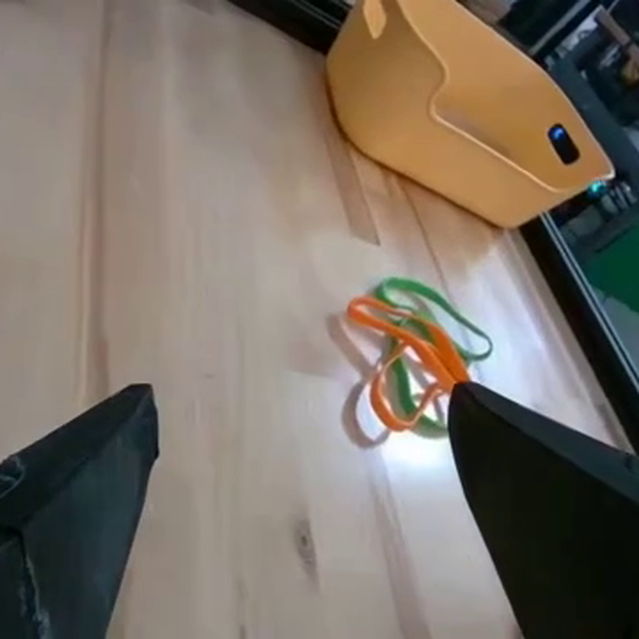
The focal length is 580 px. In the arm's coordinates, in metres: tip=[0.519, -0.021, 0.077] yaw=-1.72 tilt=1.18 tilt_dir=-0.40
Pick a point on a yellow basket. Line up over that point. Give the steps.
Yellow basket: pixel (458, 103)
Where the gripper would land: (145, 552)
Error right in the picture: about 0.203 m
Error up in the picture: about 0.398 m
Picture right, in the arm's axes = (cos(yaw), sin(yaw)) = (cos(-1.72), sin(-1.72)) = (-0.149, -0.989)
Picture up, in the arm's axes = (-sin(yaw), cos(yaw)) = (0.989, -0.149)
Move = error right * picture right + error up * picture up = 0.203 * (-0.149, -0.989) + 0.398 * (0.989, -0.149) = (0.363, -0.260) m
Goal = tip + move = (0.519, -0.021) + (0.363, -0.260) = (0.882, -0.281) m
Distance to move = sqrt(0.363^2 + (-0.260)^2) = 0.447 m
Lined up before moving (within 0.02 m)? 0.447 >= 0.02, so no
